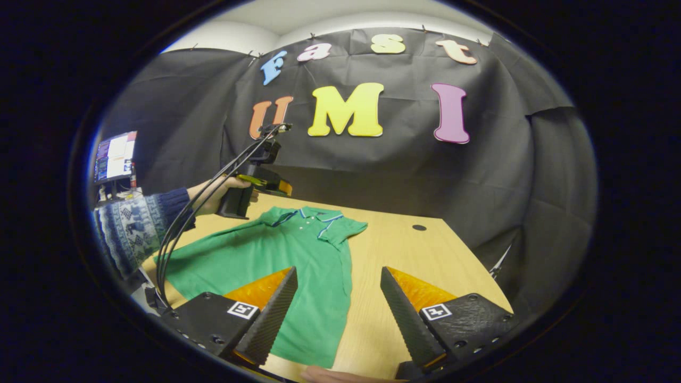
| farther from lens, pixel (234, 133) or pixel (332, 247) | pixel (234, 133) |
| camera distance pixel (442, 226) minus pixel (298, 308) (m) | 0.351 |
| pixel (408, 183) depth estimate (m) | 0.654 |
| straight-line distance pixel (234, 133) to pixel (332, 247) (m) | 0.994 |
